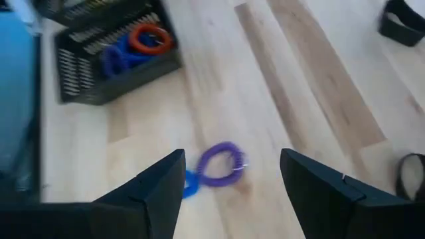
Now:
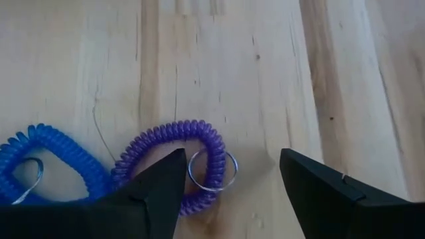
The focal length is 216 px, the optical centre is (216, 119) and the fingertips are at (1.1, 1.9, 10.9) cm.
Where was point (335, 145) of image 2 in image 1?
[295, 135]
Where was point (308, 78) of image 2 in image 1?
[273, 105]
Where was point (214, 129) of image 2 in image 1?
[234, 143]
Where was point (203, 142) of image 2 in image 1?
[230, 150]
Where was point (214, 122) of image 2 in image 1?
[234, 140]
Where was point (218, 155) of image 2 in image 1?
[238, 154]
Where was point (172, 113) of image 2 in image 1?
[213, 140]
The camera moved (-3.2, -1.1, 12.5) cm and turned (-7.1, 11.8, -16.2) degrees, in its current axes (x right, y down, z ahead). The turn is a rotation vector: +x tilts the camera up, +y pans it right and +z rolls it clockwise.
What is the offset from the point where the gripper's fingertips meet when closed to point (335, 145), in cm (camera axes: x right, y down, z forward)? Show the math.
Match in image 1: (295, 135)
Lens distortion: small
With the camera's turn undone = (295, 135) rotated by (7.1, -11.8, 16.2) degrees = (244, 123)
Parallax in x = 244 - 335 = -91 px
Pixels from centre = 244 - 216 = 28 px
Depth = (focal length * move right - pixels from centre * move ahead) / parallax = (216 * (-3.2) - 28 * 12.5) / (-91) = (-691.2 - 350) / (-91) = -1041.2 / (-91) = 11.4 cm
Right of the camera = (x - centre x) * depth / focal length = (335 - 216) * 11.4 / 216 = 6.3 cm
Down from the camera = (y - centre y) * depth / focal length = (145 - 119) * 11.4 / 216 = 1.4 cm
Offset = (right, down, depth) - fingertips = (6.3, 1.4, 11.4) - (1.1, 1.9, 10.9) = (5.2, -0.5, 0.5) cm
Would the fingertips close on that exact spot? no
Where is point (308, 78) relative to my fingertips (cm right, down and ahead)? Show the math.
Match in image 1: (273, 105)
Lens distortion: small
With the camera's turn undone = (273, 105) rotated by (7.1, -11.8, 16.2) degrees = (233, 89)
Parallax in x = 233 - 308 = -75 px
Pixels from centre = 233 - 216 = 17 px
Depth = (focal length * move right - pixels from centre * move ahead) / parallax = (216 * (-3.2) - 17 * 12.5) / (-75) = (-691.2 - 212.5) / (-75) = -903.7 / (-75) = 12.0 cm
Right of the camera = (x - centre x) * depth / focal length = (308 - 216) * 12.0 / 216 = 5.1 cm
Down from the camera = (y - centre y) * depth / focal length = (78 - 119) * 12.0 / 216 = -2.3 cm
Offset = (right, down, depth) - fingertips = (5.1, -2.3, 12.0) - (1.1, 1.9, 10.9) = (4.0, -4.2, 1.1) cm
Would the fingertips close on that exact spot? no
